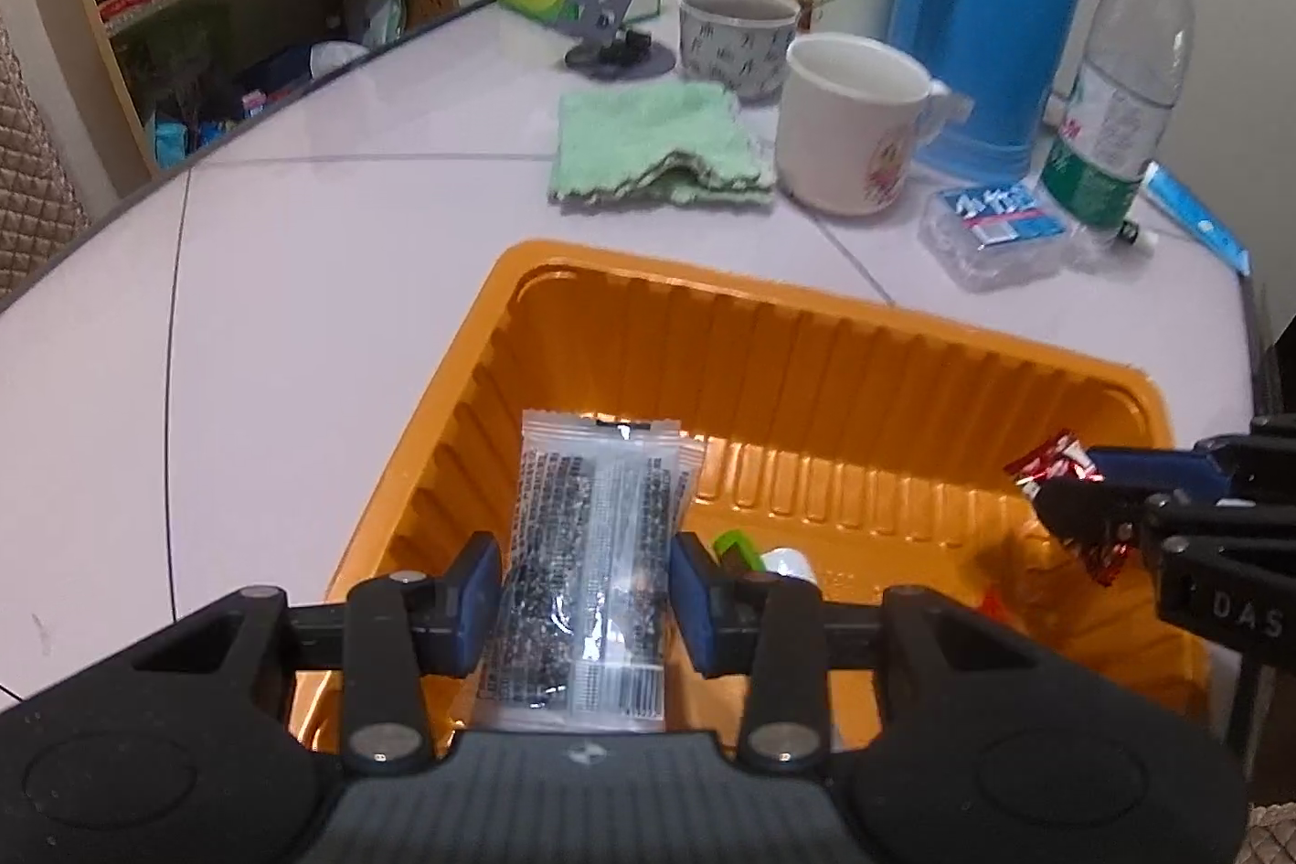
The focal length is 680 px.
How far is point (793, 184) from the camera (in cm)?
36.7
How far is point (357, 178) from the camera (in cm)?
41.1
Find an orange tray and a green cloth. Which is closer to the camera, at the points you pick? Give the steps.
Orange tray: at (861, 432), depth ~ 25.5 cm
Green cloth: at (642, 143), depth ~ 37.6 cm
Compare the depths: 25.5 < 37.6
Closer: orange tray
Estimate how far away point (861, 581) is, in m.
0.234
